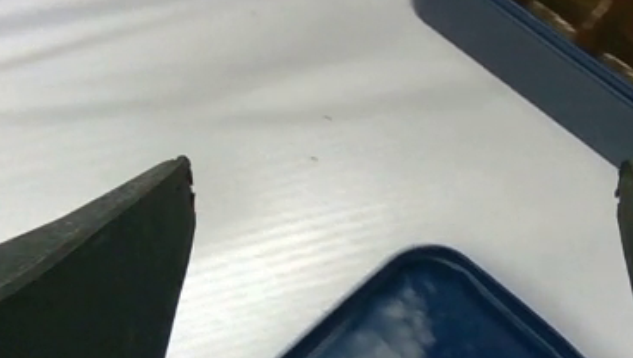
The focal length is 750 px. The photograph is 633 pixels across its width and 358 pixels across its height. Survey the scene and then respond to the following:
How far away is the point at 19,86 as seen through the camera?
1.200 ft

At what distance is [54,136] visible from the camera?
354 millimetres

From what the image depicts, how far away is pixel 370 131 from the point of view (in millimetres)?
335

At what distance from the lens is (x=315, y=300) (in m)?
0.311

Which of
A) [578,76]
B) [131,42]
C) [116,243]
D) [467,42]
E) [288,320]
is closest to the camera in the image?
[116,243]

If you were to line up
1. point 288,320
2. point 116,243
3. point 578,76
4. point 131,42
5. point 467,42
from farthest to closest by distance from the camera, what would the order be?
point 131,42 > point 467,42 > point 288,320 > point 578,76 > point 116,243

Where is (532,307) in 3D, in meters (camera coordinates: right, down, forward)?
(0.087, 0.051, 0.298)

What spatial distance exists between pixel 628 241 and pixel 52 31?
31.4 cm

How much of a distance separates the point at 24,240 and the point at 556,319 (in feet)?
0.776

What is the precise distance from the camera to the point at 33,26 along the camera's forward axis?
1.241ft

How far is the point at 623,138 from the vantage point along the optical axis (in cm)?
29.1

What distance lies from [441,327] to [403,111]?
0.098 m

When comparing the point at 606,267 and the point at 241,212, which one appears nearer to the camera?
the point at 606,267

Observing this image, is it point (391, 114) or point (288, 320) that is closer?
point (288, 320)

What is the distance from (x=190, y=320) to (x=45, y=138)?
0.364 ft

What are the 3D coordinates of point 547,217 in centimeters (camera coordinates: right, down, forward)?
(9.9, 1.7, 31.0)

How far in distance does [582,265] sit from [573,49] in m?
0.090

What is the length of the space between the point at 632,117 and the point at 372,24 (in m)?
0.135

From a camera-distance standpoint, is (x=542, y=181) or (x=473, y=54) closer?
(x=542, y=181)

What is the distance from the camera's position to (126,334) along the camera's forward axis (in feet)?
0.397

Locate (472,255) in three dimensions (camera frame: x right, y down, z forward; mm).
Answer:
(65, 32, 309)

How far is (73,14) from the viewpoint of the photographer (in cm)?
37.8

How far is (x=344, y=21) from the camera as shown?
358 mm
